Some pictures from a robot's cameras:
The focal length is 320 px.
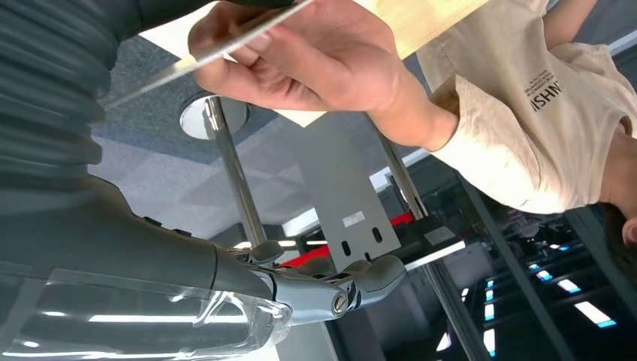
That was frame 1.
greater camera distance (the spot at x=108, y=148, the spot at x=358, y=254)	the spot at x=108, y=148
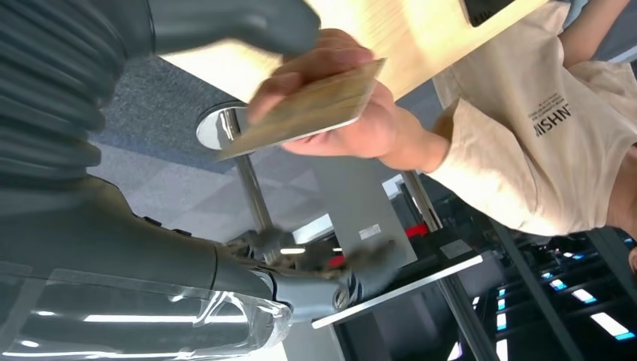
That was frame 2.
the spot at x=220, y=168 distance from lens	1.93m
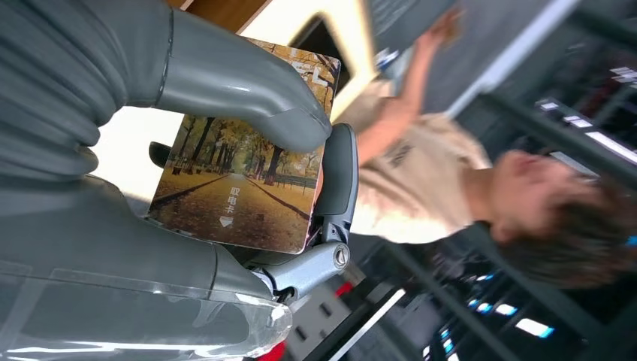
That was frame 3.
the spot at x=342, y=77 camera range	0.55m
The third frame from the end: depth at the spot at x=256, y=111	1.67m
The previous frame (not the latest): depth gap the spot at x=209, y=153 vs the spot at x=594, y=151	1.24m
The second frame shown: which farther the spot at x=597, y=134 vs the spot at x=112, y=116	the spot at x=112, y=116
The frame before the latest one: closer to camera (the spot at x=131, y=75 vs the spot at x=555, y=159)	the spot at x=555, y=159
